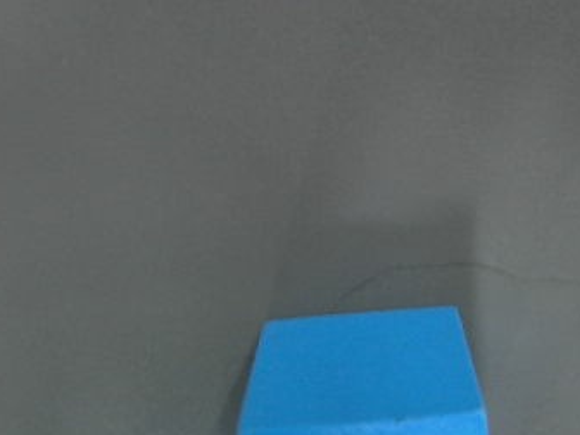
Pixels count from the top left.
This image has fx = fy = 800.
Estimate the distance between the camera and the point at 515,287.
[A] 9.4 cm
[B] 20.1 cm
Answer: [B]
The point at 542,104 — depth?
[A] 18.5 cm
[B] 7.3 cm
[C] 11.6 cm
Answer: [A]
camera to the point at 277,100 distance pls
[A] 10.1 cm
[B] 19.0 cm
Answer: [B]
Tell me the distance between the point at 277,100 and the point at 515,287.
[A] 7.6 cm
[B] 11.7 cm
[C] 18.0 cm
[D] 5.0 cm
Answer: [A]
